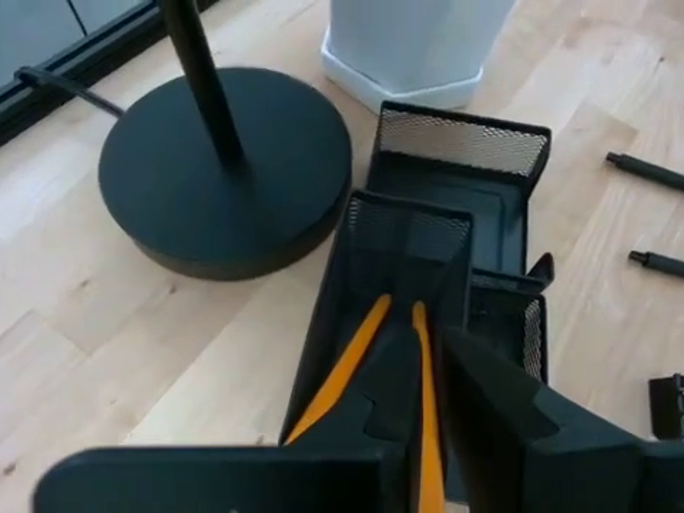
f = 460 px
Relative to the camera, the surface at x=395, y=409 sits at a depth of 7 cm.
Relative to the camera, the surface at x=619, y=289 sits at a depth of 27 cm.
The straight-line distance between the surface at x=191, y=388 and the surface at x=395, y=409 is 21 cm.
Of the pair the surface at x=614, y=413 and the surface at x=651, y=37, the one farther out is the surface at x=651, y=37.
The depth of the surface at x=631, y=272 is 27 cm.
The distance from the surface at x=651, y=37 to the surface at x=146, y=365 is 47 cm.
The surface at x=146, y=365 sits 26 cm from the camera.
